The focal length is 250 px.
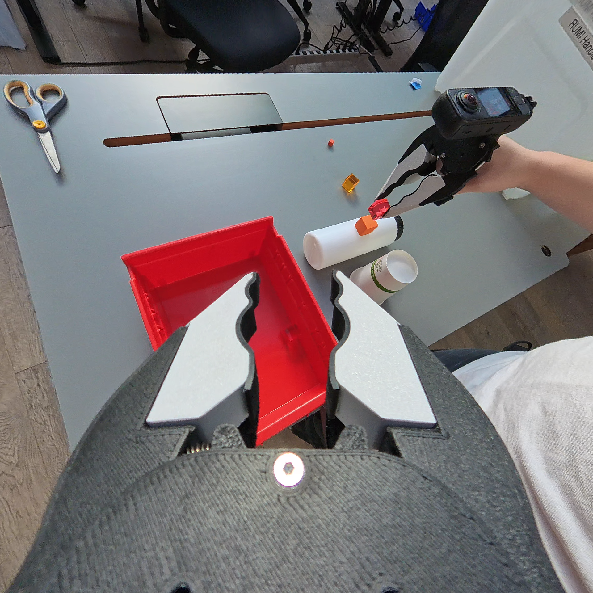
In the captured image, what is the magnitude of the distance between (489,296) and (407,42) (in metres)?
3.030

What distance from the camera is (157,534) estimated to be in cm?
4.2

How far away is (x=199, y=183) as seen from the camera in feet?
1.589

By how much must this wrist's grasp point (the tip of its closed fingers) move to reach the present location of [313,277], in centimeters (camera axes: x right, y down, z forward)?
(3.5, -2.3, 34.0)

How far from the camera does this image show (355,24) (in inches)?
82.53

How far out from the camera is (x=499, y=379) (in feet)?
1.001

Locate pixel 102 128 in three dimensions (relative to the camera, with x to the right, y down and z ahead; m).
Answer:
(-0.360, -0.311, 0.461)

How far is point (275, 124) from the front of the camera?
586 millimetres

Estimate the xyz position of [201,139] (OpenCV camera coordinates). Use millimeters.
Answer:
(-196, -324, 515)

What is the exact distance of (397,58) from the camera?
2233mm

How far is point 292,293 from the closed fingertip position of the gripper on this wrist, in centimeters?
25.9

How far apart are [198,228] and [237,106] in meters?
0.331

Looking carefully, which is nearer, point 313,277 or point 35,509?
point 313,277

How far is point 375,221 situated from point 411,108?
56.2cm

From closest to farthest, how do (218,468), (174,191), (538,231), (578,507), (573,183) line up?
(218,468), (578,507), (573,183), (174,191), (538,231)

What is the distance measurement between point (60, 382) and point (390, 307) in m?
0.558

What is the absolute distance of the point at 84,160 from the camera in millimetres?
435

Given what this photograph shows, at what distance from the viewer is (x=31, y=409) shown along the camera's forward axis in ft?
2.878

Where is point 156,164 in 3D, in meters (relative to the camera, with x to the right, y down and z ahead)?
(-0.265, -0.251, 0.471)

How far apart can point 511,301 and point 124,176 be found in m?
2.183

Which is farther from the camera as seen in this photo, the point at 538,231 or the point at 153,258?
the point at 538,231

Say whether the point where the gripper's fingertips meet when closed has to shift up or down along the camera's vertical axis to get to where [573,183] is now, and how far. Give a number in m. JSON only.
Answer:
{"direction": "up", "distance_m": 0.126}

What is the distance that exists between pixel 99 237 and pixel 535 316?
2.371m

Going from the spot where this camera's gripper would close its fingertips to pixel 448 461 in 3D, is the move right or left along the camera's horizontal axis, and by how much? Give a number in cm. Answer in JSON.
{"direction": "right", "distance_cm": 3.4}

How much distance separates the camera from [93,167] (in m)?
0.436

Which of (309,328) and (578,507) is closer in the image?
(578,507)

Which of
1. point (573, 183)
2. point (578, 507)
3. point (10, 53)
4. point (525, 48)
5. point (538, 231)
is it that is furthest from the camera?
point (10, 53)
